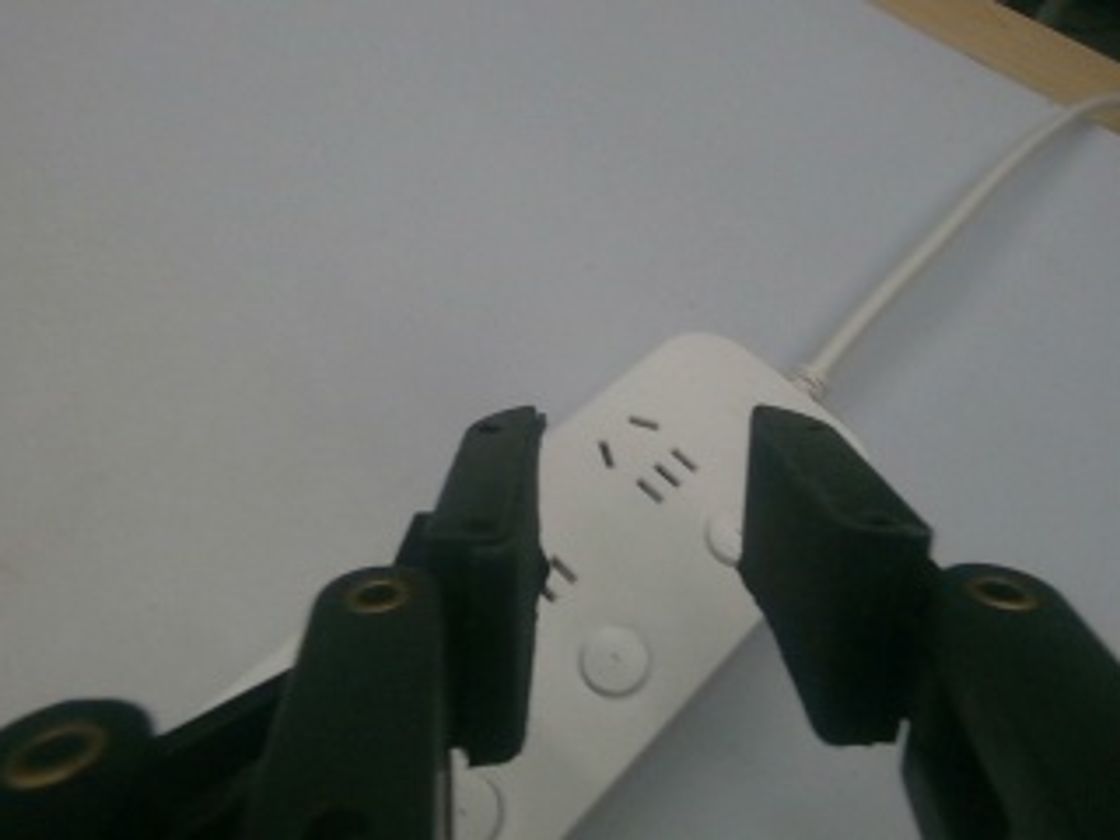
Please state where the power strip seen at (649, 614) is relative to the camera as three numbers (x, y, z) in mm, using axes x forward, y right, z up.
=> (169, 19, -43)
Where is the round button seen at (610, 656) located with respect to the camera? Answer as x, y, z in mm, with axes x forward, y right, z up.
=> (162, 10, -51)
